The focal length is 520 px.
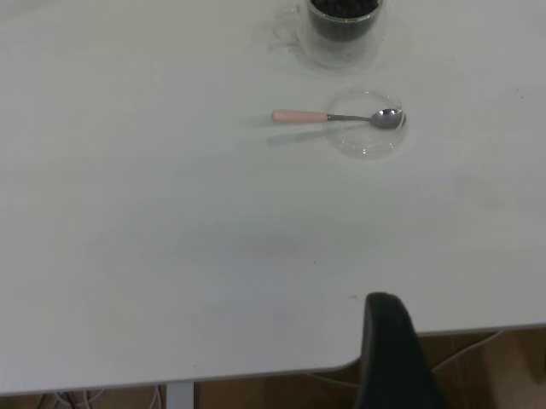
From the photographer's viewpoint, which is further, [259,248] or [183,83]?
[183,83]

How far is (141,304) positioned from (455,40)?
1.496ft

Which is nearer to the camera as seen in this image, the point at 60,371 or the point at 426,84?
the point at 60,371

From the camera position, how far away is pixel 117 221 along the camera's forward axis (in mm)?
515

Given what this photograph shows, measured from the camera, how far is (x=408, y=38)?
61.5 centimetres

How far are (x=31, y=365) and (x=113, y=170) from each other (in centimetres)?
19.9

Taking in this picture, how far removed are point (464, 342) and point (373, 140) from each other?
826 mm

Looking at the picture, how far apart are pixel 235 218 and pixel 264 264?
5.6cm

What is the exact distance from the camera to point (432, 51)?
60.6 centimetres

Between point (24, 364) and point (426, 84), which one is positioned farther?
point (426, 84)

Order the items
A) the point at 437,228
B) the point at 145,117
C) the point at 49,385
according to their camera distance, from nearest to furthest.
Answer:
the point at 49,385 < the point at 437,228 < the point at 145,117

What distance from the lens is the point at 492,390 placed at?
1165mm

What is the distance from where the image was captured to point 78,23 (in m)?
0.629

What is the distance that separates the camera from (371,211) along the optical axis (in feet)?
1.697

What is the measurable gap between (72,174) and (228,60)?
21.5 centimetres

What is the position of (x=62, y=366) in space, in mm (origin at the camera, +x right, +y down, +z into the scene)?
(-187, 136, 457)

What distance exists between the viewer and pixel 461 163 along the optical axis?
54.1cm

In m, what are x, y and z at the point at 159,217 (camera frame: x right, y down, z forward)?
(-0.117, 0.007, 0.517)

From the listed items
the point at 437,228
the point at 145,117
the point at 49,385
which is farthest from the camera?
the point at 145,117

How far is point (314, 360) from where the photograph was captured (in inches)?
17.96

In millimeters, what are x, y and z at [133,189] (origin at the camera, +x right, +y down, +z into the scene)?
(-147, -21, 531)

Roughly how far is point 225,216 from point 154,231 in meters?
0.070

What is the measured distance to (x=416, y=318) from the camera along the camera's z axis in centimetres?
47.1
